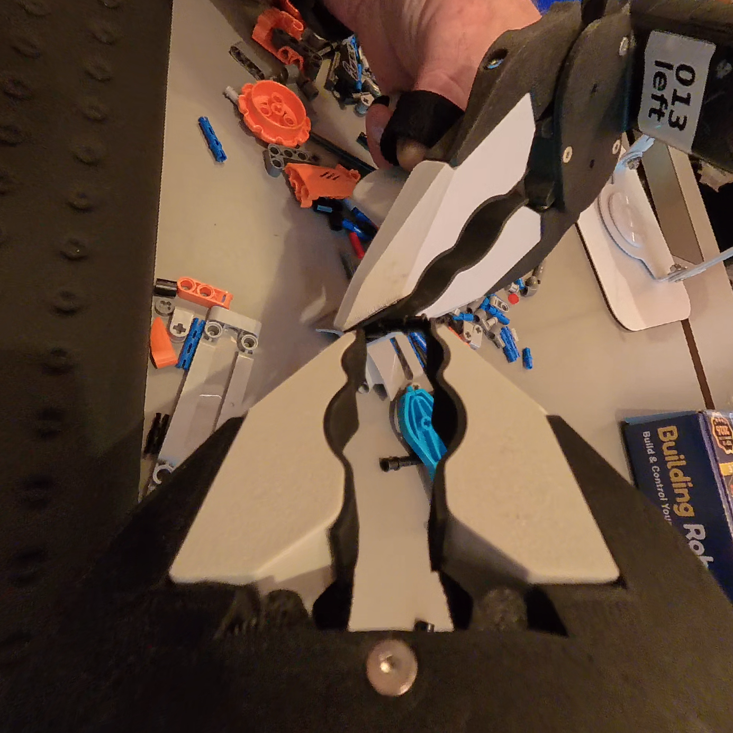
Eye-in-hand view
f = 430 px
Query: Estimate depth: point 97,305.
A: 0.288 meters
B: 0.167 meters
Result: B
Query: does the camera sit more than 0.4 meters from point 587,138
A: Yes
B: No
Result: B
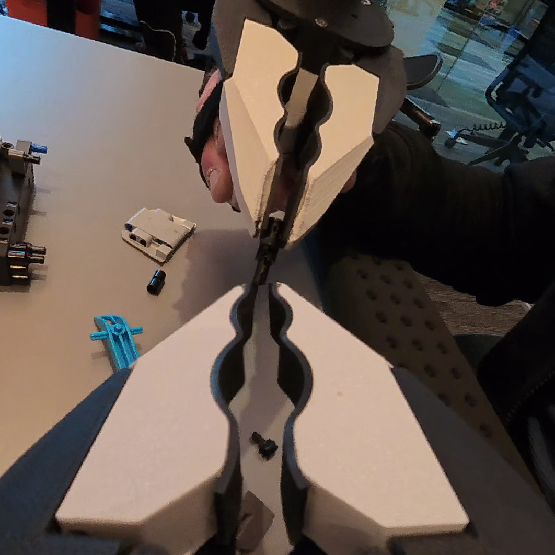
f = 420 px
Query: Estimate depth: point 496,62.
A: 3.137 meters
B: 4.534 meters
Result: B
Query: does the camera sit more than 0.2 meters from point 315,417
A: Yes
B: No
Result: B
